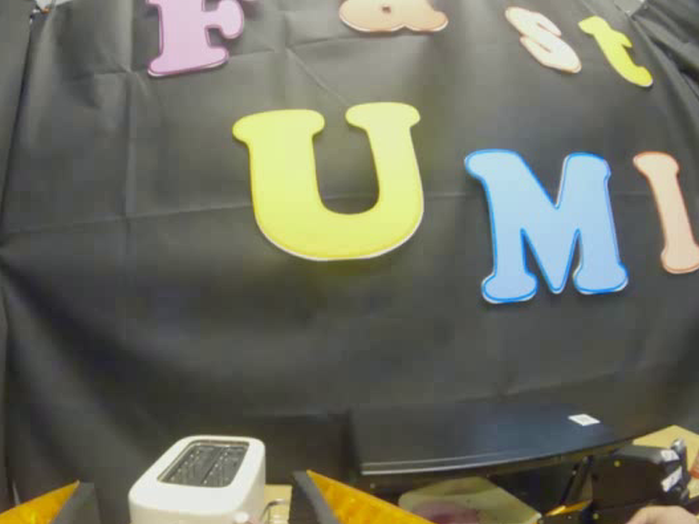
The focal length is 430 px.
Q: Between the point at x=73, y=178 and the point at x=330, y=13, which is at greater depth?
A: The point at x=330, y=13 is more distant.
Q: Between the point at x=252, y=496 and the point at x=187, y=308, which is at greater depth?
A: The point at x=187, y=308 is more distant.
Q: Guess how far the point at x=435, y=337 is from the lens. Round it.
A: 73 cm, roughly.
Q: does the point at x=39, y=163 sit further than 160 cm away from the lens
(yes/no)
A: no
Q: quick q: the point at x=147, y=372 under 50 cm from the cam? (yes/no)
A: no
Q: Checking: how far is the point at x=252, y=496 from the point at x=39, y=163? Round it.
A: Just about 81 cm.
